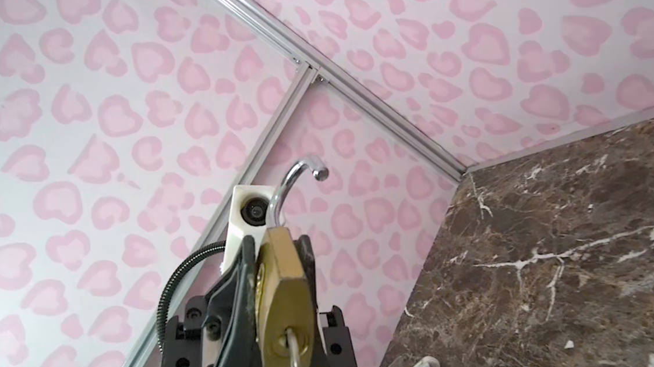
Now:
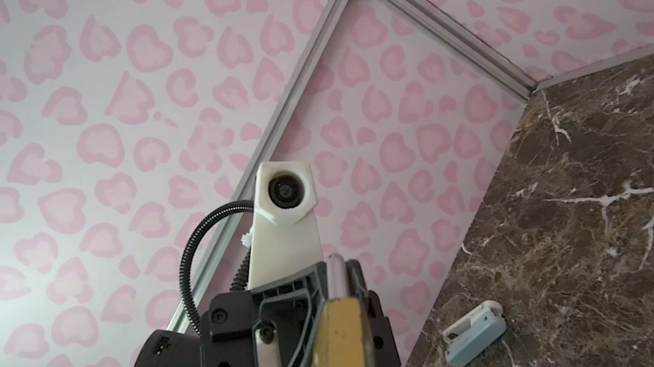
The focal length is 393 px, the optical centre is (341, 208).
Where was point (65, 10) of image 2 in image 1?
[41, 77]
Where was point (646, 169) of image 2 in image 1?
[548, 238]
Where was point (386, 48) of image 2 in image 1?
[339, 131]
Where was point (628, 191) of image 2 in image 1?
[535, 256]
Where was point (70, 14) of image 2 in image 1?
[46, 81]
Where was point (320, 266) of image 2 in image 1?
moved
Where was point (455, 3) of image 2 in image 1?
[397, 98]
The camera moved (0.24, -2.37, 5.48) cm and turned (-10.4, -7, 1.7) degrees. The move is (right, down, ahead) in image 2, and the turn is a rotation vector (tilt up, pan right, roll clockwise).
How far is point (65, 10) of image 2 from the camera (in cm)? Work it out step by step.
In image 1: (41, 77)
Lens distortion: small, but non-square pixels can throw off triangulation
Estimated depth ≈ 62.6 cm
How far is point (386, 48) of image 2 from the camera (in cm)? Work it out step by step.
In image 1: (339, 131)
Lens distortion: small, but non-square pixels can throw off triangulation
Estimated depth ≈ 73.5 cm
